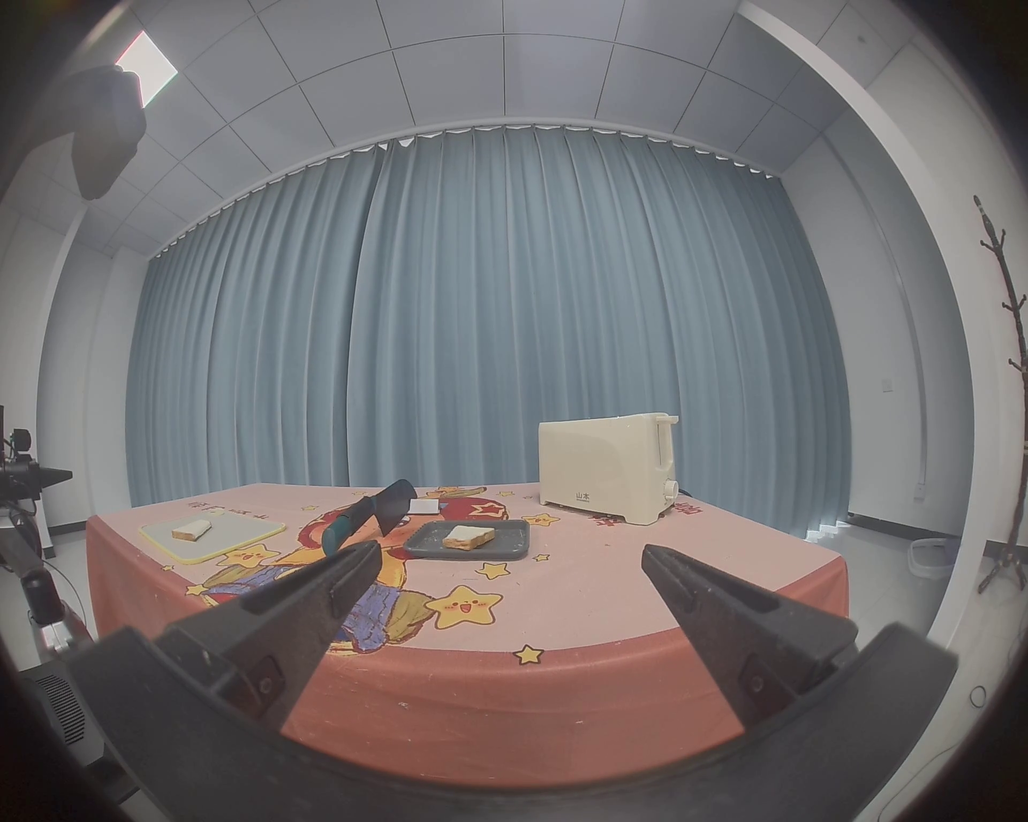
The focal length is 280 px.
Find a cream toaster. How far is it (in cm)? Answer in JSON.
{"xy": [608, 463], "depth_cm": 40.6}
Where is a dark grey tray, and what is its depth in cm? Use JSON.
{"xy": [426, 549], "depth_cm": 30.5}
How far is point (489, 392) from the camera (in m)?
1.244
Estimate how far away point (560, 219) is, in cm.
129.9
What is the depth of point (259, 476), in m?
1.229
